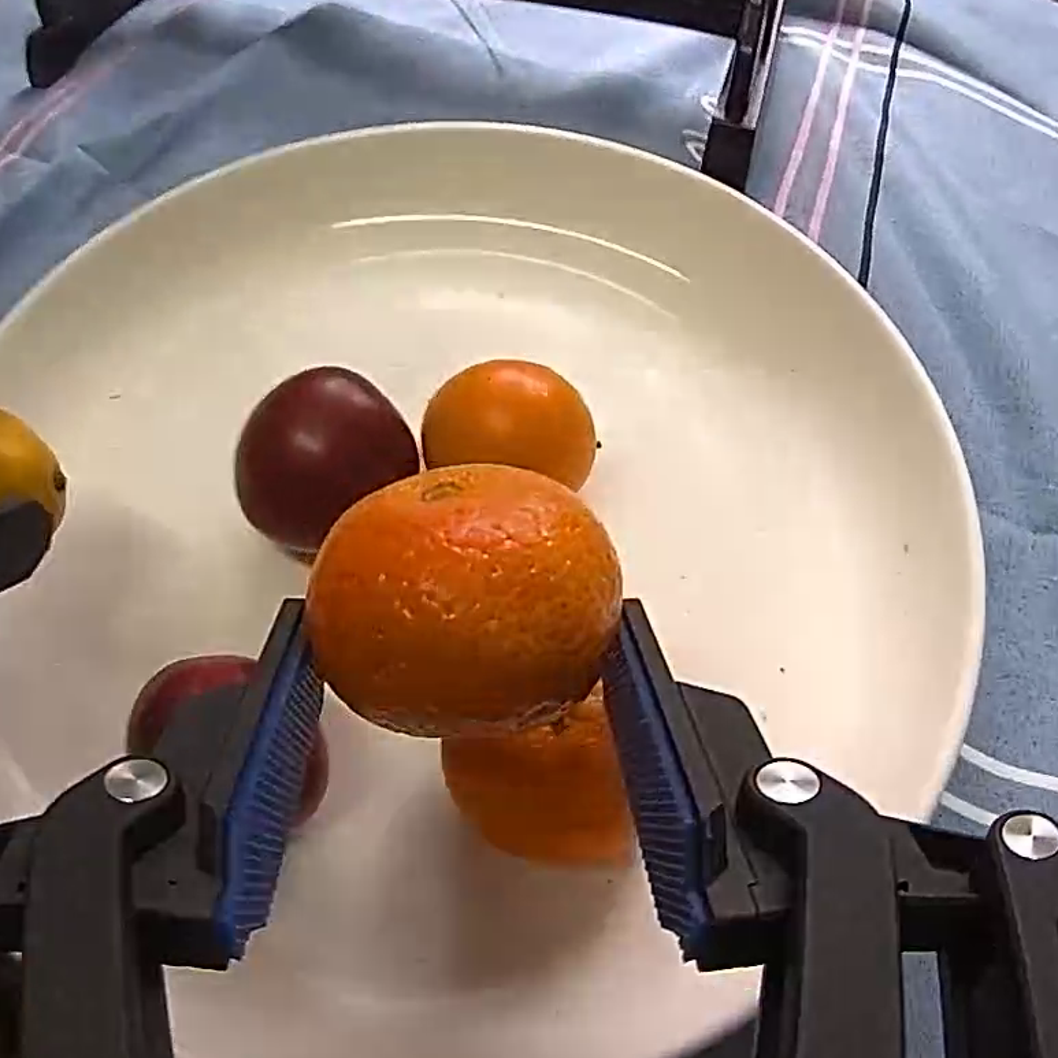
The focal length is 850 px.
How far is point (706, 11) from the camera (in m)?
0.297
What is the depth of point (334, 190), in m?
0.253
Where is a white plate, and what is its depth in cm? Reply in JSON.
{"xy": [783, 500], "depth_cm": 19.6}
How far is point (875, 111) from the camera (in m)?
0.314
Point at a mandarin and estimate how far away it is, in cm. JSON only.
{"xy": [463, 591], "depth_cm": 9.7}
